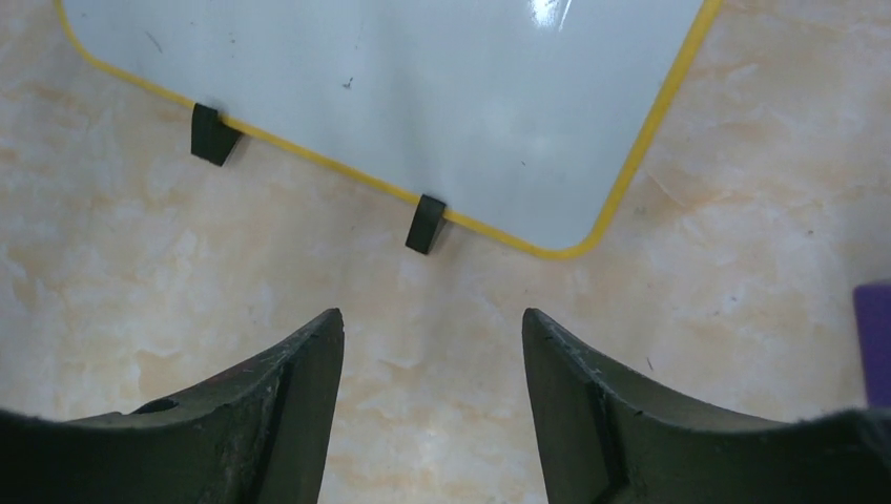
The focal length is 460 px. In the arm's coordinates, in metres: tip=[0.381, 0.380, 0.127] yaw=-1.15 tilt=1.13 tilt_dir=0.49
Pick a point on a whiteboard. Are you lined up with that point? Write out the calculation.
Whiteboard: pixel (474, 102)
Spot straight below the gripper: (463, 341)
Offset right in the image ≈ 0.012 m
Offset up in the image ≈ 0.096 m
Image right, in the arm's axes = (cos(yaw), sin(yaw)) = (cos(-1.15), sin(-1.15)) = (0.408, -0.913)
Image up, in the arm's axes = (-sin(yaw), cos(yaw)) = (0.913, 0.408)
Move = offset right × image right + offset up × image up = 0.012 × (0.408, -0.913) + 0.096 × (0.913, 0.408) = (0.093, 0.028) m
Goal = tip + move = (0.381, 0.380) + (0.093, 0.028) = (0.474, 0.408) m
Length of the move = √(0.093² + 0.028²) = 0.097 m
Lined up (within 0.02 m)? 0.097 ≥ 0.02, so no
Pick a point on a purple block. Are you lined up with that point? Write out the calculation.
Purple block: pixel (870, 319)
Spot straight below the gripper: (463, 341)
Offset right in the image ≈ 0.202 m
Offset up in the image ≈ 0.008 m
Image right, in the arm's axes = (cos(yaw), sin(yaw)) = (cos(-1.15), sin(-1.15)) = (0.408, -0.913)
Image up, in the arm's axes = (-sin(yaw), cos(yaw)) = (0.913, 0.408)
Move = offset right × image right + offset up × image up = 0.202 × (0.408, -0.913) + 0.008 × (0.913, 0.408) = (0.090, -0.181) m
Goal = tip + move = (0.381, 0.380) + (0.090, -0.181) = (0.471, 0.199) m
Length of the move = √(0.090² + (-0.181)²) = 0.202 m
Lined up (within 0.02 m)? 0.202 ≥ 0.02, so no
